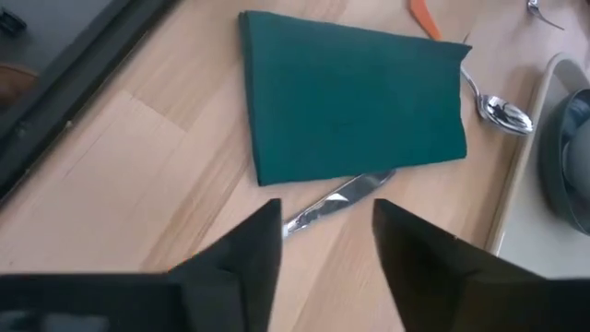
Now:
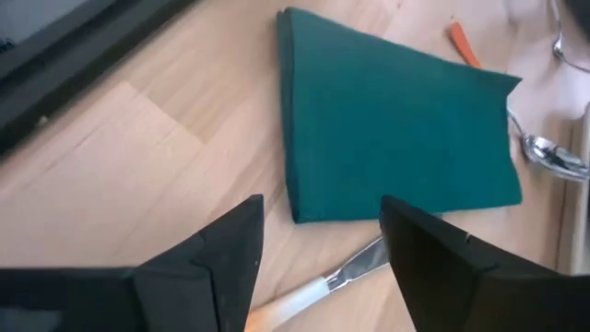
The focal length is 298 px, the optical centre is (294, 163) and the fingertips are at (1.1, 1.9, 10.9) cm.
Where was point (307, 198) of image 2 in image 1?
[269, 169]
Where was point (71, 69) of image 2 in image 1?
[83, 85]
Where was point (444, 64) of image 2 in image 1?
[399, 37]
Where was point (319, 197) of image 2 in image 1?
[280, 167]
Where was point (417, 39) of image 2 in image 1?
[375, 14]
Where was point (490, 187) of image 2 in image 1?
[437, 146]
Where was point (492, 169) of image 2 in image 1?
[441, 130]
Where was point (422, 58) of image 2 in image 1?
[377, 35]
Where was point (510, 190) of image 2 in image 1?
[456, 147]
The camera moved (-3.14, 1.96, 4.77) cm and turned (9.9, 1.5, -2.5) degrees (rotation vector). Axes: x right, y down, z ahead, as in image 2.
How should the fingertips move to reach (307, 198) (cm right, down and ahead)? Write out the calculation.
Match in image 1: (269, 169)
Lens distortion: small
Without the rotation = (269, 169) rotated by (-9.9, -1.5, 2.5) degrees = (259, 220)
Shift in x = 259 - 307 = -48 px
Pixels from centre = 259 - 294 = -35 px
Depth = (focal length * move right - pixels from centre * move ahead) / shift = (298 * (-3.14) - (-35) * 4.77) / (-48) = (-935.72 - (-166.95)) / (-48) = -768.77 / (-48) = 16.0 cm
Right of the camera = (x - centre x) * depth / focal length = (307 - 294) * 16.0 / 298 = 0.7 cm
Down from the camera = (y - centre y) * depth / focal length = (198 - 163) * 16.0 / 298 = 1.9 cm
From the fingertips = (right, down, depth) - fingertips = (0.7, 1.9, 16.0) - (1.1, 1.9, 10.9) = (-0.4, 0.0, 5.1) cm
Would the fingertips close on that exact spot? no
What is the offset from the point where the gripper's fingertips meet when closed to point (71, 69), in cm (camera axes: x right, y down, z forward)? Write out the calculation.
Match in image 1: (83, 85)
Lens distortion: small
Without the rotation = (83, 85) rotated by (-9.9, -1.5, 2.5) degrees = (81, 128)
Shift in y = 128 - 69 = 59 px
Pixels from centre = 128 - 163 = -35 px
Depth = (focal length * move down - pixels from centre * move ahead) / shift = (298 * 1.96 - (-35) * 4.77) / 59 = (584.08 - (-166.95)) / 59 = 751.03 / 59 = 12.7 cm
Right of the camera = (x - centre x) * depth / focal length = (71 - 294) * 12.7 / 298 = -9.5 cm
Down from the camera = (y - centre y) * depth / focal length = (69 - 163) * 12.7 / 298 = -4.0 cm
From the fingertips = (right, down, depth) - fingertips = (-9.5, -4.0, 12.7) - (1.1, 1.9, 10.9) = (-10.6, -5.9, 1.8) cm
Would the fingertips close on that exact spot? no
